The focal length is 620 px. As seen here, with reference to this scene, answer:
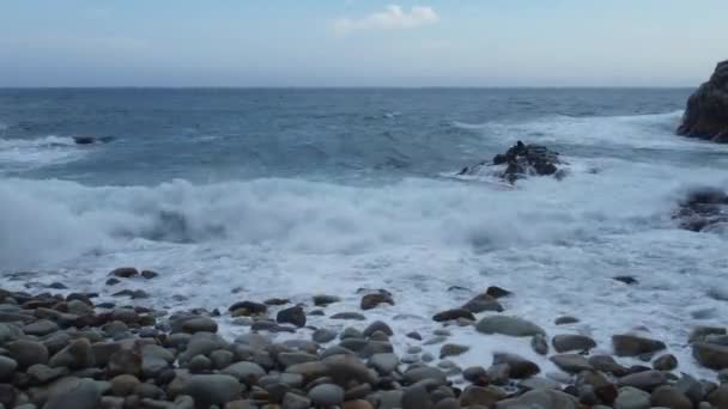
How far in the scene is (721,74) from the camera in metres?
21.4

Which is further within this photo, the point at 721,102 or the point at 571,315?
the point at 721,102

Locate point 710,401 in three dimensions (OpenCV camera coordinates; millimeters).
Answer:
(2038, 1158, 3627)

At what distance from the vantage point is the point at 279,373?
399 centimetres

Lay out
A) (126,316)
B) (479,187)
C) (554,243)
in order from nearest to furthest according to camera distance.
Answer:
(126,316) < (554,243) < (479,187)

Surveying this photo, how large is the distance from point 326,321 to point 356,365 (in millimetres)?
1223

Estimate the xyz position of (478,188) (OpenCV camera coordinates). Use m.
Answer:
(2.22, -0.31, 11.99)

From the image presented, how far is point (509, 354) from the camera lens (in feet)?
14.2

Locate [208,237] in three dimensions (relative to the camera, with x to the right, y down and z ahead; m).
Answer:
(-2.10, 0.45, 8.37)

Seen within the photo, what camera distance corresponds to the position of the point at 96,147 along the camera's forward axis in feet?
71.8

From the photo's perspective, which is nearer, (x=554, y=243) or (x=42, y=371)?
(x=42, y=371)

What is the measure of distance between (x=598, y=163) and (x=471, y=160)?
11.0ft

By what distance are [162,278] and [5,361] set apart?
2639mm

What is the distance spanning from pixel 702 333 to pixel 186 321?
3.93 m

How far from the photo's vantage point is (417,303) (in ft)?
18.2

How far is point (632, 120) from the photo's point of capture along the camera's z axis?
29.4m

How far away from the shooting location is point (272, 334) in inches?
188

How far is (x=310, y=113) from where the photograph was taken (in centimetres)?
4106

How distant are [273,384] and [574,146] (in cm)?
1771

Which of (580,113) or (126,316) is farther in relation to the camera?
(580,113)

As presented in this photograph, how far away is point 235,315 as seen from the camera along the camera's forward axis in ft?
17.1

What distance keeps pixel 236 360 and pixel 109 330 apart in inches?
47.4

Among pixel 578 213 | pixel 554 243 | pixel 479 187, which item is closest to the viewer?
pixel 554 243
